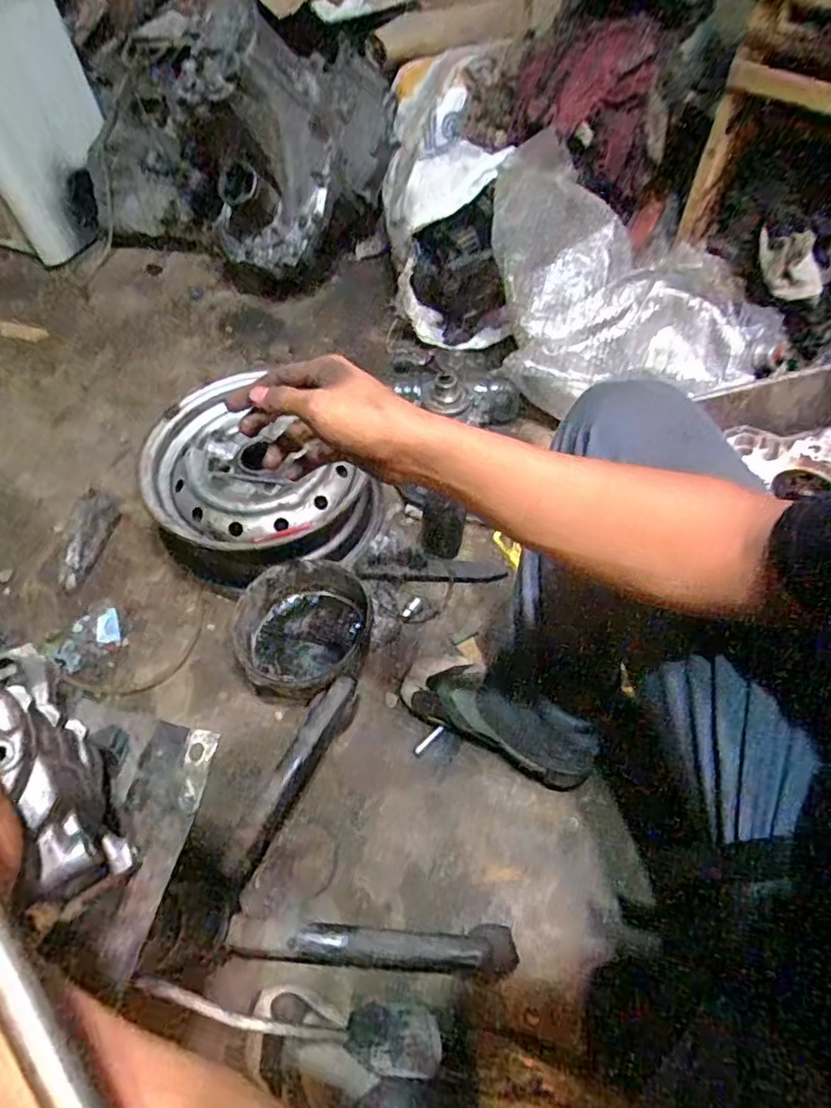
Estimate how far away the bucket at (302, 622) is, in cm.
90.2
